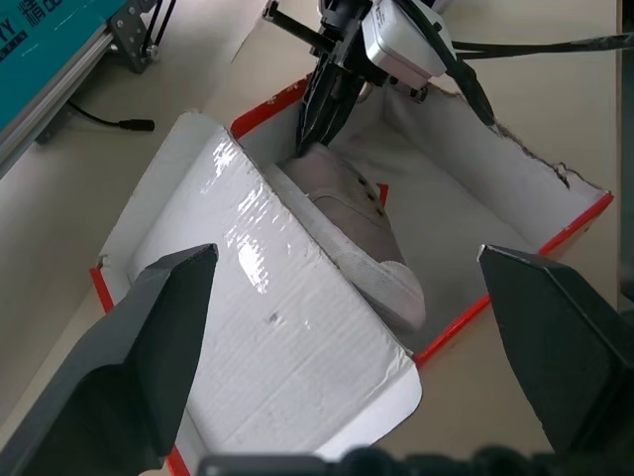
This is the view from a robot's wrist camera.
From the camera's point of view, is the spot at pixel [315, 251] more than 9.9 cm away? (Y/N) Y
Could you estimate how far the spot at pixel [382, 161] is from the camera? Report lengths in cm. 33.5 cm
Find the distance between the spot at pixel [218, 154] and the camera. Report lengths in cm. 25.4 cm
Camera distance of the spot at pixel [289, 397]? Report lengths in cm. 20.1 cm
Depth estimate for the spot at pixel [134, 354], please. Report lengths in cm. 6.1 cm
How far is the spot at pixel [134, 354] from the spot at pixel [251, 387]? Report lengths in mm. 167 mm
